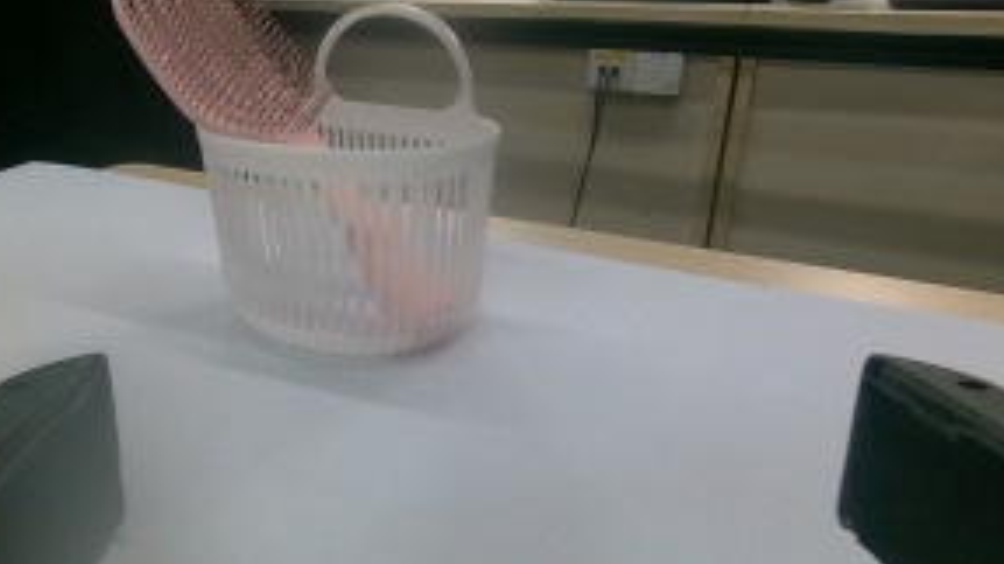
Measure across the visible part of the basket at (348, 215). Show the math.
Real span ~ 12.4 cm
Edge pixels: (216, 210), (491, 160)
Span in pixels = sqrt((491 - 216)**2 + (210 - 160)**2) = 280 px
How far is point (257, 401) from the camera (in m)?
0.311
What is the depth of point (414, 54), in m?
1.583
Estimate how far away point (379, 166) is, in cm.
29.4
